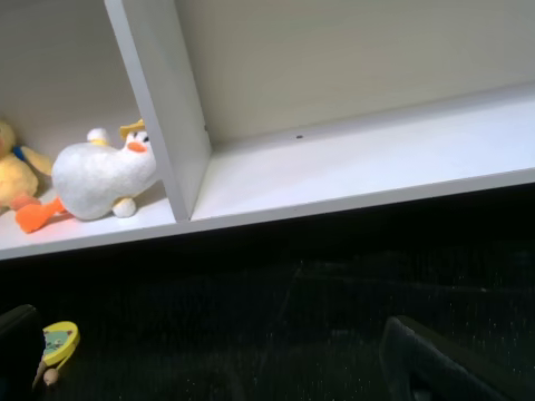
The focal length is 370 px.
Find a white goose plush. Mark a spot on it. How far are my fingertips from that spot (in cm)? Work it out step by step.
Where the fingertips would meet: pixel (217, 316), depth: about 9.9 cm
White goose plush: pixel (103, 174), depth: about 34.0 cm
Ahead = object depth - fingertip depth = 34.0 - 9.9 = 24.1 cm
Right of the fingertips: about -10.6 cm
Down from the fingertips: about -5.8 cm
Distance = sqrt(ahead^2 + right^2 + down^2) = sqrt(24.1^2 + (-10.6)^2 + (-5.8)^2) = 27.0 cm
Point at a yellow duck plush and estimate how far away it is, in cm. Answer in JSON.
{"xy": [1, 170], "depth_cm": 43.8}
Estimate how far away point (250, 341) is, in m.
0.301
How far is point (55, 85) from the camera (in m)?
0.436
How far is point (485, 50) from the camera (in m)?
0.418
